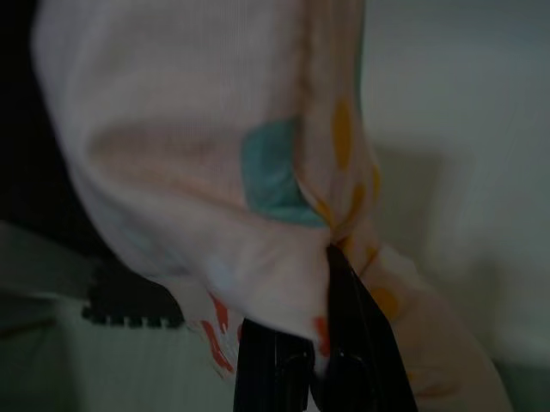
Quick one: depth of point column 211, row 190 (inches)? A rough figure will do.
3

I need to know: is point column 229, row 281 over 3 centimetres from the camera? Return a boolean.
true

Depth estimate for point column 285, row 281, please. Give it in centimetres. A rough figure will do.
7

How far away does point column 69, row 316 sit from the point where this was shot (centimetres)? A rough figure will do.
86

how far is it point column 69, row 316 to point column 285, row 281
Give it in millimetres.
977

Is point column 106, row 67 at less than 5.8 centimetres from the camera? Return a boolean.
false

